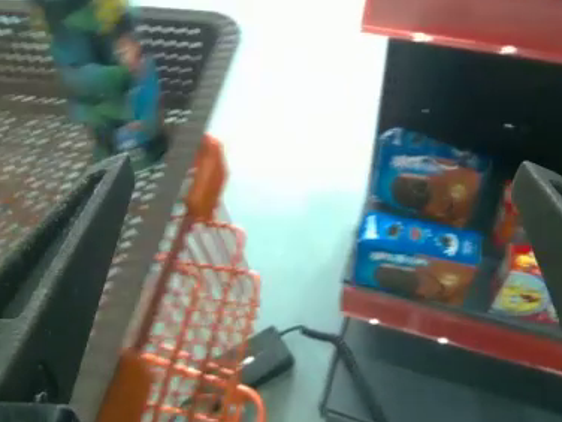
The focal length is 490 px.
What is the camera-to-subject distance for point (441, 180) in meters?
0.64

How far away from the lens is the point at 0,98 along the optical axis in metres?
0.43

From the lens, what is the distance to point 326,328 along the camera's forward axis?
44.94 inches

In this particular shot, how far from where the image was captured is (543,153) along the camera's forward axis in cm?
64.1

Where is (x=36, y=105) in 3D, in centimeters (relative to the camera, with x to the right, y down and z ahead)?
(-21.2, -9.2, 42.6)

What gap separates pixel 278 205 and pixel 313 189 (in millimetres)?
112

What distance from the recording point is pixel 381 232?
559 millimetres

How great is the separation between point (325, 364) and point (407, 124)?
572mm

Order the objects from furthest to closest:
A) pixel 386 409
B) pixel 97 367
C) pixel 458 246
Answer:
pixel 386 409 > pixel 458 246 > pixel 97 367

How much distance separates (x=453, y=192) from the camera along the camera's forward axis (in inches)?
25.28

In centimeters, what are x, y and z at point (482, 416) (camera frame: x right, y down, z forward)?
(37.2, 37.9, 90.4)

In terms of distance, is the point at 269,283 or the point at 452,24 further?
the point at 269,283

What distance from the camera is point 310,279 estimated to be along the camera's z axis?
123.8 cm

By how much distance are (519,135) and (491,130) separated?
36mm

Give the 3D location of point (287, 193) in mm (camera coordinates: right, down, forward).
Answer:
(22, -51, 1425)

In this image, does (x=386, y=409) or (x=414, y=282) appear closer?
(x=414, y=282)

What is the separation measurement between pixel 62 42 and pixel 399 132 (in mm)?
480

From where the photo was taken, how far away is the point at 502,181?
64.4 cm

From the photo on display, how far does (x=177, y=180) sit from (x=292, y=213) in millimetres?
1109

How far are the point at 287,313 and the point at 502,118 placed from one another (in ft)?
2.30

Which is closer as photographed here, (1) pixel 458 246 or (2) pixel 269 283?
(1) pixel 458 246

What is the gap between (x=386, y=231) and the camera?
0.56 m

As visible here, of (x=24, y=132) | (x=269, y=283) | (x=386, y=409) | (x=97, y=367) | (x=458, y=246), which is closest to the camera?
(x=97, y=367)
